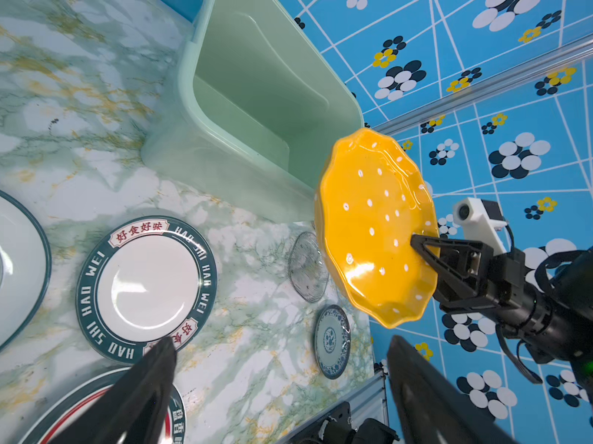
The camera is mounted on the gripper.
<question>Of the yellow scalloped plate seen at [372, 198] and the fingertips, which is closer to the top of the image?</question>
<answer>the yellow scalloped plate seen at [372, 198]</answer>
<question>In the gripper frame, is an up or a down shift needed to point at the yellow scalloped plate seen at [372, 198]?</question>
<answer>down</answer>
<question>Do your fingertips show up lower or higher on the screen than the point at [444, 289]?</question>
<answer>lower</answer>
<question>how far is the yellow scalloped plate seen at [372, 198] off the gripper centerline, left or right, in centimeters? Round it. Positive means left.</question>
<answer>-11</answer>
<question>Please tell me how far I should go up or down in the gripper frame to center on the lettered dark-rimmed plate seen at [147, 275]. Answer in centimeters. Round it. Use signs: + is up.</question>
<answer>-15</answer>
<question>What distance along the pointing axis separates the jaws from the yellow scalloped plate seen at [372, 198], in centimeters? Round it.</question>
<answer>20</answer>
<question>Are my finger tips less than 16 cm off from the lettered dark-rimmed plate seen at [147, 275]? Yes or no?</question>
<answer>no</answer>
